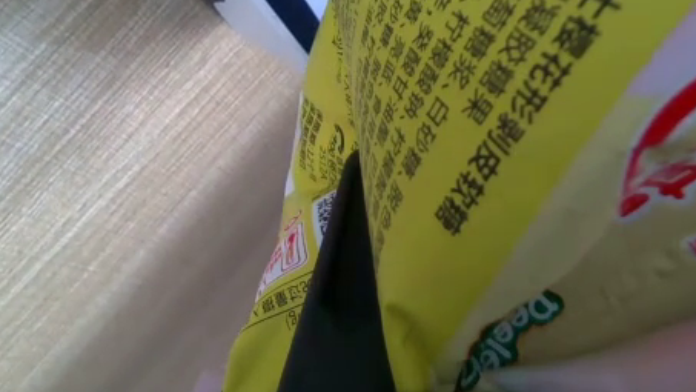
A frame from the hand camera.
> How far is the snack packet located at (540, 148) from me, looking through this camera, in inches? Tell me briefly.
Estimated at 2 inches.
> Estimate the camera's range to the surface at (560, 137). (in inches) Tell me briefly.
About 2 inches from the camera.
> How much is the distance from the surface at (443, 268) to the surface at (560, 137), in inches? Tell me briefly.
Approximately 1 inch.
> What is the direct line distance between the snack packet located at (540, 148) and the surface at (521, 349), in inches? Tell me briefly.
The distance is about 1 inch.
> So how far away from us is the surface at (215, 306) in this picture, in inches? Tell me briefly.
Looks like 15 inches.
